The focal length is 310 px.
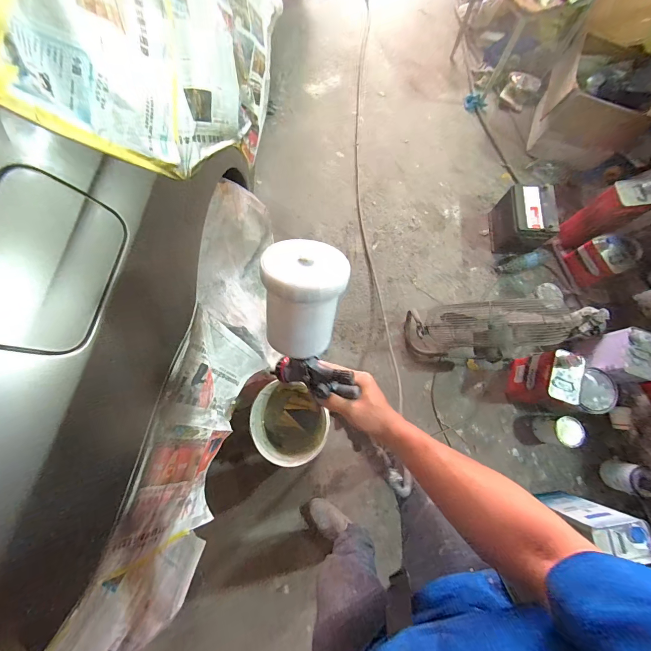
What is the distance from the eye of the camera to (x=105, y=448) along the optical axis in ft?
1.695

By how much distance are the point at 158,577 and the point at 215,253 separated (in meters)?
0.761

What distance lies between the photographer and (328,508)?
109.9 centimetres

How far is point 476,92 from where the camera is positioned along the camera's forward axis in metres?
1.472

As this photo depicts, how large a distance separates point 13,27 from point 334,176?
1.215 meters

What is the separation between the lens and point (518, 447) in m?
1.221

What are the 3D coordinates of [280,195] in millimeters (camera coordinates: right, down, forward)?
(-211, -610, 1477)

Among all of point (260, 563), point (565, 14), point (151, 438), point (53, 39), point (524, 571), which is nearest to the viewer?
point (524, 571)

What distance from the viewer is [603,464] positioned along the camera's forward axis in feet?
3.844

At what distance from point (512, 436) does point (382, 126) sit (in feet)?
4.926

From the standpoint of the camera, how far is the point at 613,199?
3.789 ft

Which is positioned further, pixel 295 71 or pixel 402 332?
pixel 295 71

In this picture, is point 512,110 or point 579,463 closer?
point 579,463

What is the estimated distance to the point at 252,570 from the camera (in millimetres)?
1128

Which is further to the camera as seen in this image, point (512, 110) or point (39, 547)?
point (512, 110)

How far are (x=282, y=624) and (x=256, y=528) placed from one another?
1.011 feet

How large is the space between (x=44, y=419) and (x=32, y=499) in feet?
0.334

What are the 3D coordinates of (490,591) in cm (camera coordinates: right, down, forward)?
(22.7, 36.6, 43.3)

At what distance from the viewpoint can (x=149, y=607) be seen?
68.5 cm

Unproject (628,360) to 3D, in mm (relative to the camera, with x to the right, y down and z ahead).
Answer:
(1037, 121, 1076)

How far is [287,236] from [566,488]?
1.534 metres

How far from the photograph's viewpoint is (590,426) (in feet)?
4.313

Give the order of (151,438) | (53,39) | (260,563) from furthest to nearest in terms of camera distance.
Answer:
(260,563)
(151,438)
(53,39)
